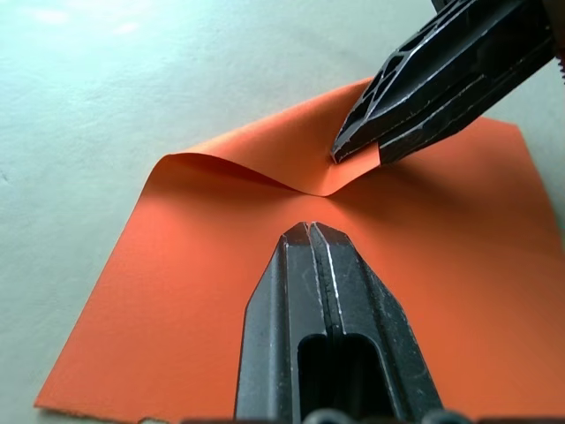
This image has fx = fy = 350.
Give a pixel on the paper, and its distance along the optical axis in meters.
[177, 292], 0.090 m
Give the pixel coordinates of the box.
I can't tell, because I don't see any box.
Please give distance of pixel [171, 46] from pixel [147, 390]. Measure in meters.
About 0.142 m, straight-line.
